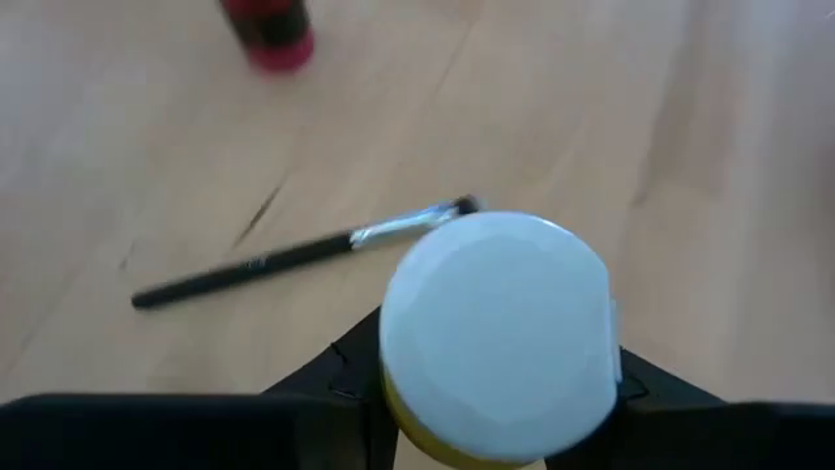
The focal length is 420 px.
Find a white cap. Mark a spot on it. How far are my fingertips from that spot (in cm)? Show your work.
Where the fingertips would meet: pixel (460, 313), depth: about 11.0 cm
White cap: pixel (500, 334), depth: about 5.6 cm
Ahead = object depth - fingertip depth = 5.6 - 11.0 = -5.4 cm
Right of the fingertips: about 0.0 cm
Down from the fingertips: about -0.6 cm
Distance = sqrt(ahead^2 + right^2 + down^2) = sqrt((-5.4)^2 + 0.0^2 + (-0.6)^2) = 5.4 cm
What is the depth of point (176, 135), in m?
0.18
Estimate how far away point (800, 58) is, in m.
0.20
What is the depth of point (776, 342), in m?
0.16
